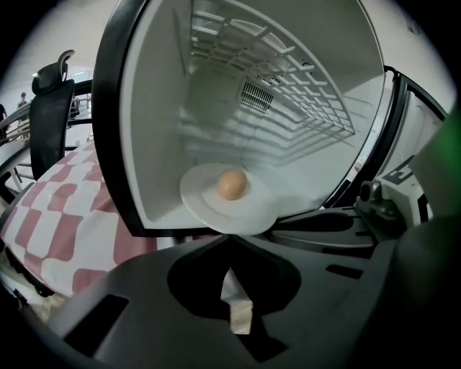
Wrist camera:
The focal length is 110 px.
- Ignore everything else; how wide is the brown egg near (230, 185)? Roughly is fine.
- ~40 millimeters
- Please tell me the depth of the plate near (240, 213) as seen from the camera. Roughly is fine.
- ~143 millimeters
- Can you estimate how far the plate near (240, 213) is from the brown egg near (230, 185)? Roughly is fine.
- ~40 millimeters
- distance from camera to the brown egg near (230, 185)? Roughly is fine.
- ~142 millimeters
